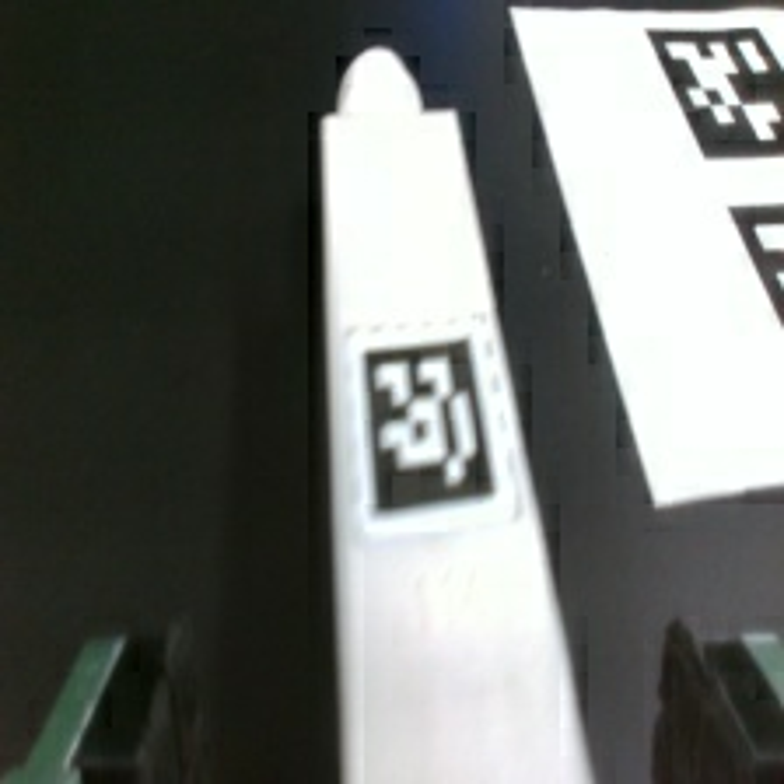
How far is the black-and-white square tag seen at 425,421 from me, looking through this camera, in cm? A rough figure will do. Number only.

9

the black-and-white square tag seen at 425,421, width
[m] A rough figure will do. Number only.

0.02

